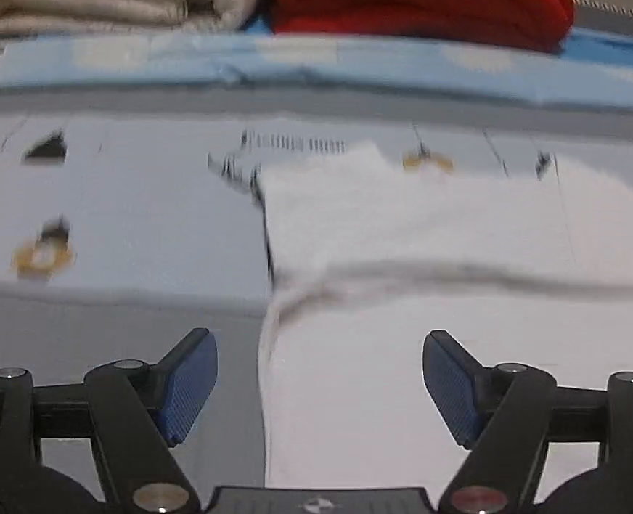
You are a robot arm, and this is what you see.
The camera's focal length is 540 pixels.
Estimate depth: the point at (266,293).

44.9 centimetres

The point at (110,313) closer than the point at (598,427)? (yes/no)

no

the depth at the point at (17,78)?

71.0 centimetres

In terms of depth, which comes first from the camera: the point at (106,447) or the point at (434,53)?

the point at (106,447)

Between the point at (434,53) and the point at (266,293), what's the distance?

58.7 centimetres

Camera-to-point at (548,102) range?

76.9 centimetres

